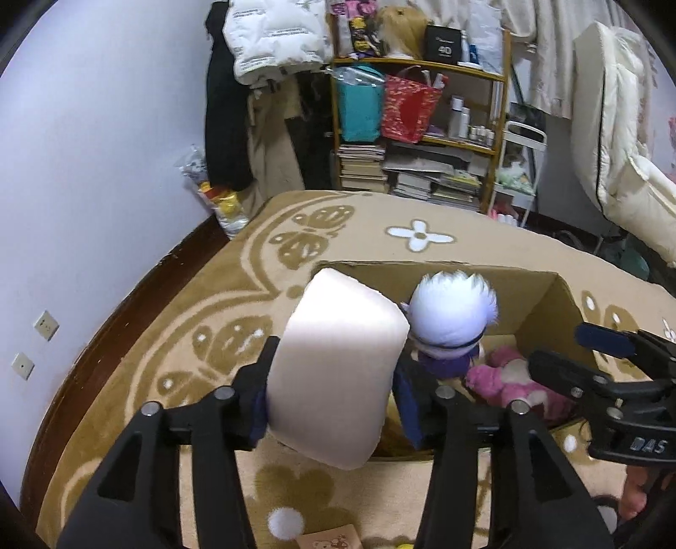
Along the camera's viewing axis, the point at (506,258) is 36.5cm out.
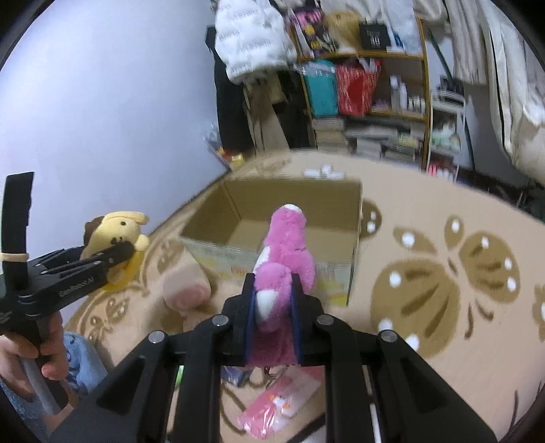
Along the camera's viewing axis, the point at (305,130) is 120.1cm out.
